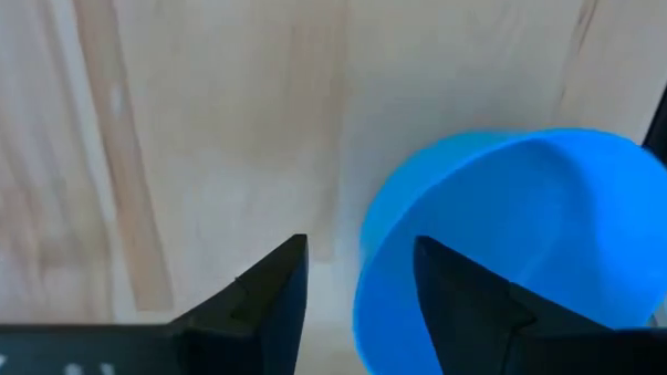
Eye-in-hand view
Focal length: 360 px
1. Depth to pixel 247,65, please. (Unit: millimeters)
about 137 mm
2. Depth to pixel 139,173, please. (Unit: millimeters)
about 144 mm
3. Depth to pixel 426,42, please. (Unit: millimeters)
about 144 mm
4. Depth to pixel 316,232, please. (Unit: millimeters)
about 168 mm
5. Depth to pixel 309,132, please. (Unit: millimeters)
about 150 mm
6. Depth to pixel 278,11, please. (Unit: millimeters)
about 131 mm
